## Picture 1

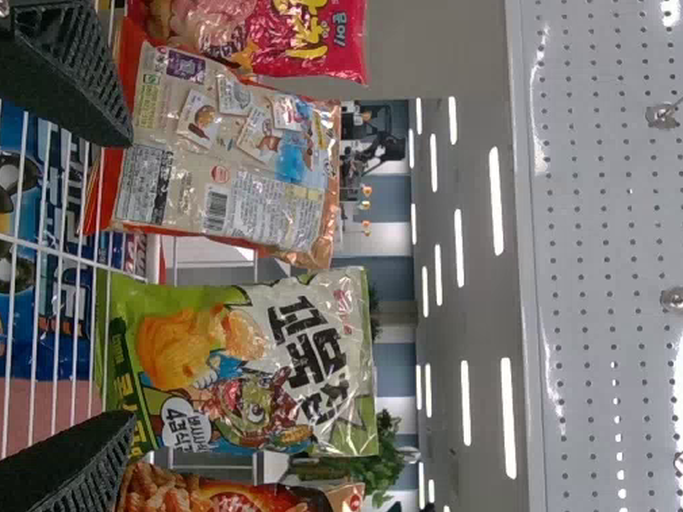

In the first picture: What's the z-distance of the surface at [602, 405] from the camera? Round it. The z-distance from the camera to the surface at [602, 405] is 0.45m.
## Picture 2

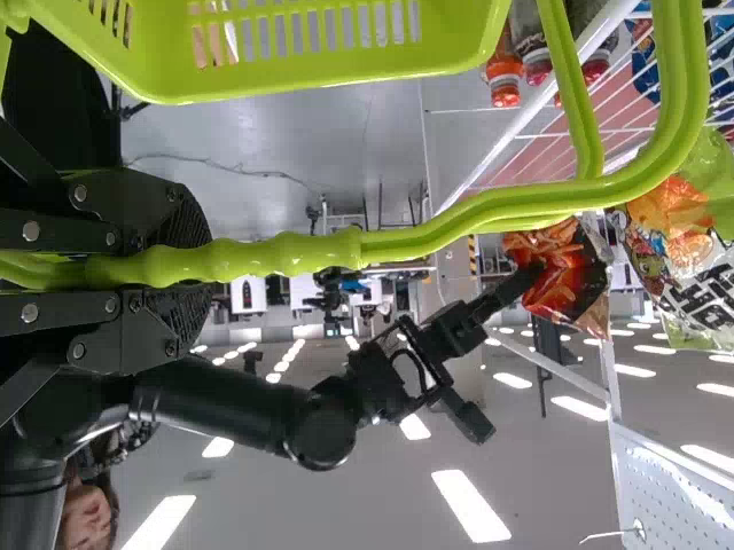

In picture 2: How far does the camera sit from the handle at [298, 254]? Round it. The range from the camera to the handle at [298, 254] is 0.15m.
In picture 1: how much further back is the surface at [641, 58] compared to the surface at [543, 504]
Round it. Along the depth axis, the surface at [641, 58] lies beyond the surface at [543, 504] by 0.08m.
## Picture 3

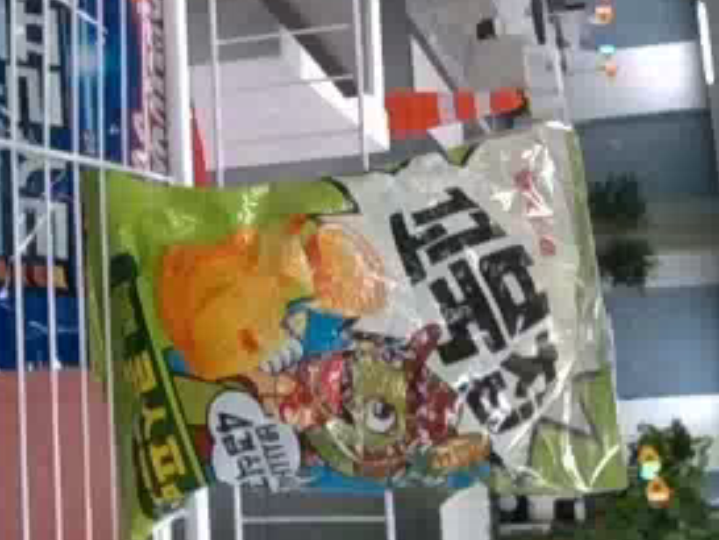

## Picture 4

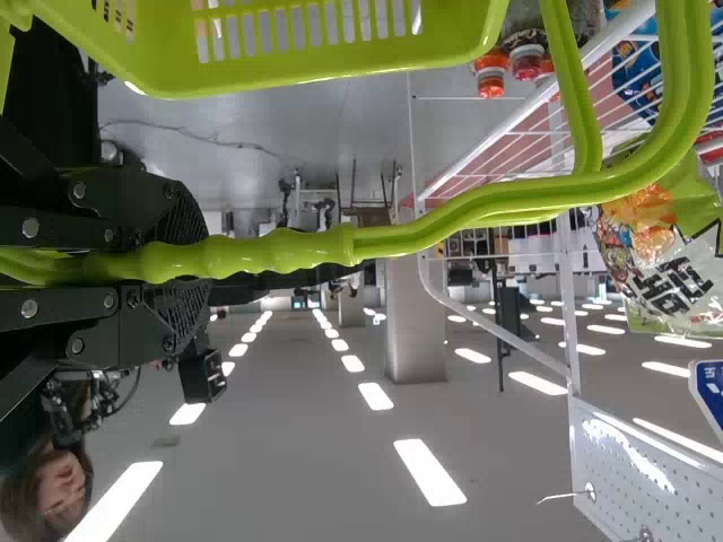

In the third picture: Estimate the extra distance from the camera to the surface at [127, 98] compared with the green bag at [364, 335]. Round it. The additional distance from the camera to the surface at [127, 98], beyond the green bag at [364, 335], is 0.07m.
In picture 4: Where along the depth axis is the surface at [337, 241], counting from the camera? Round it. Relative to the camera, the surface at [337, 241] sits at a depth of 0.15m.
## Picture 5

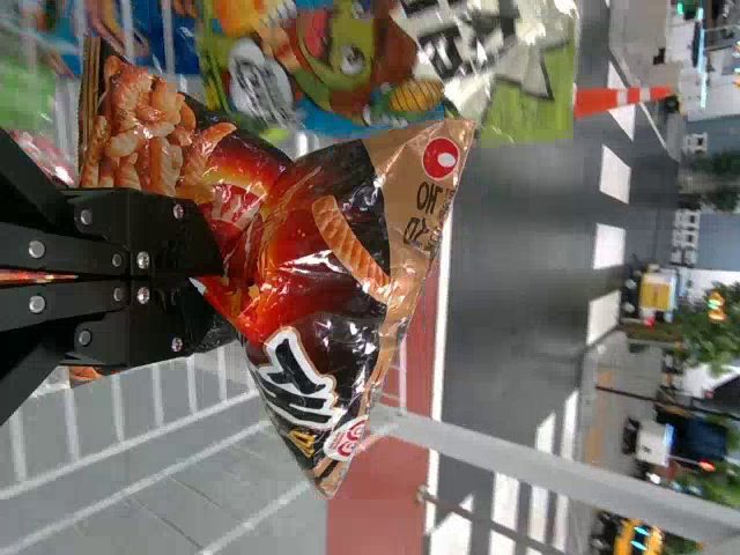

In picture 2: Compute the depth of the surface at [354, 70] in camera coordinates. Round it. The surface at [354, 70] sits 0.31m from the camera.
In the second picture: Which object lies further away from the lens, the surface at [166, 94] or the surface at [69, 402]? Of the pair the surface at [166, 94] and the surface at [69, 402], the one farther out is the surface at [69, 402].
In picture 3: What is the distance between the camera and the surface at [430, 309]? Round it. The surface at [430, 309] is at a depth of 0.45m.
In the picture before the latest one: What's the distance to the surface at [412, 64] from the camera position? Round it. The z-distance from the camera to the surface at [412, 64] is 0.29m.
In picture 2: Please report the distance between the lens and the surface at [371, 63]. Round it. The distance from the camera to the surface at [371, 63] is 0.31m.
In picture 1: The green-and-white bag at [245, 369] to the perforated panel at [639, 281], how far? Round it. distance from the green-and-white bag at [245, 369] to the perforated panel at [639, 281] is roughly 0.35m
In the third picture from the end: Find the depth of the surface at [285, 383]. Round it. The surface at [285, 383] has a depth from the camera of 0.43m.
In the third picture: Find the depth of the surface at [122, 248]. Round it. Seen from the camera, the surface at [122, 248] lies at a depth of 0.45m.
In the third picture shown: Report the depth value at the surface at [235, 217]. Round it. Seen from the camera, the surface at [235, 217] lies at a depth of 0.47m.
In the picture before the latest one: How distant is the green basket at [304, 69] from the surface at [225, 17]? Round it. The actual distance between the surface at [225, 17] and the green basket at [304, 69] is close to 0.06m.
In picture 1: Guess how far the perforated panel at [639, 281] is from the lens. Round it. The range from the camera to the perforated panel at [639, 281] is 0.48m.
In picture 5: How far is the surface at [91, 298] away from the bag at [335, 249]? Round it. The surface at [91, 298] and the bag at [335, 249] are 0.07m apart.
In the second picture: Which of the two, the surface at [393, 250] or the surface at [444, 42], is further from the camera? Comparing the surface at [393, 250] with the surface at [444, 42], the object at greater depth is the surface at [444, 42].
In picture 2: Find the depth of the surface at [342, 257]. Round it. The picture puts the surface at [342, 257] at a depth of 0.15m.
